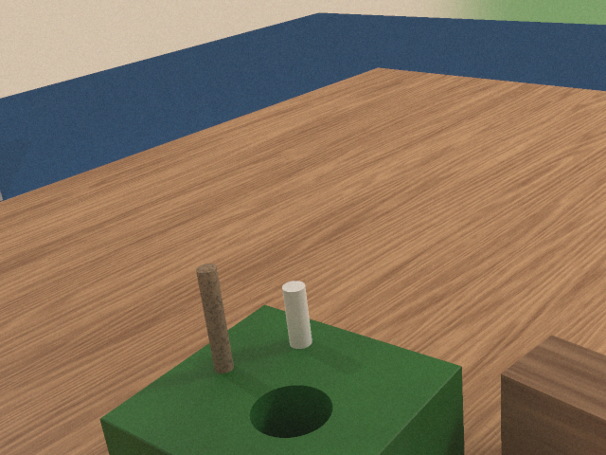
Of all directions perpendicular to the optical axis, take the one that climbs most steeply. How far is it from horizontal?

~66°

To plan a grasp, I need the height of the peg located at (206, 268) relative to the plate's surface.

~1.8 inches

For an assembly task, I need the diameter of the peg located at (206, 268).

~0.3 inches

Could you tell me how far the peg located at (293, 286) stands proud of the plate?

~1.1 inches

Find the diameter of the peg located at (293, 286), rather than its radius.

~0.4 inches

